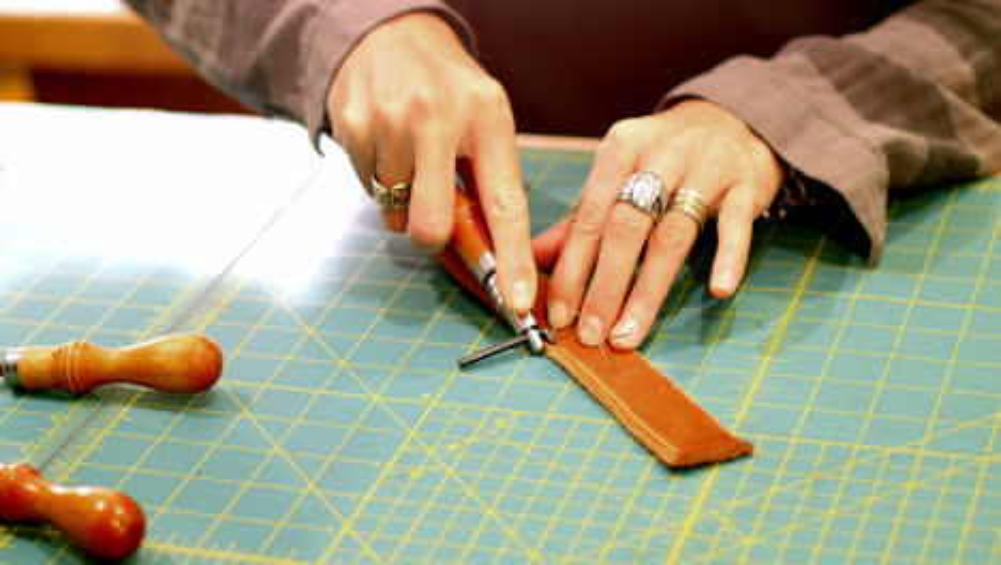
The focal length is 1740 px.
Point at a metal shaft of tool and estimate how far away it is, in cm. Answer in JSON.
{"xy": [510, 345], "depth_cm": 91.4}
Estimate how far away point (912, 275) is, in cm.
95.0
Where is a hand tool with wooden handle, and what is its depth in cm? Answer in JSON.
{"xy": [486, 277], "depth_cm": 94.4}
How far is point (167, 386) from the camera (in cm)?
88.4
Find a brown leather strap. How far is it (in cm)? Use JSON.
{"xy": [632, 390], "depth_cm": 86.8}
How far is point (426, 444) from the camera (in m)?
0.850
